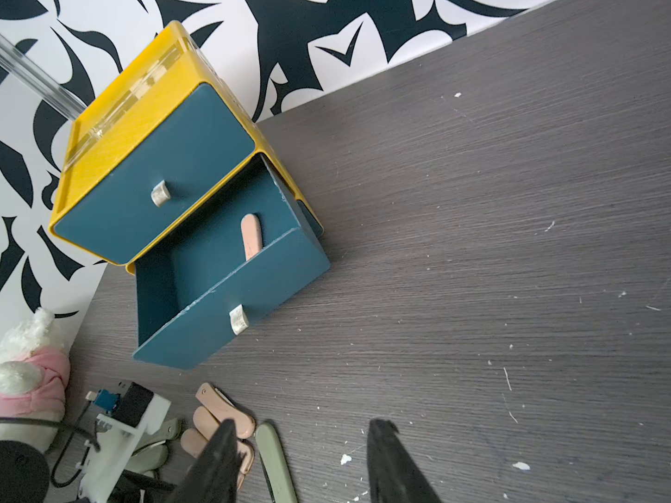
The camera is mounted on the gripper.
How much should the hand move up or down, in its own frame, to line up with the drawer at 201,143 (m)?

Up by 0.05 metres.

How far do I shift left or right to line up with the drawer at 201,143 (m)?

Left by 0.10 metres.

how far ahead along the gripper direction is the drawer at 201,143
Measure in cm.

Roughly 22 centimetres.

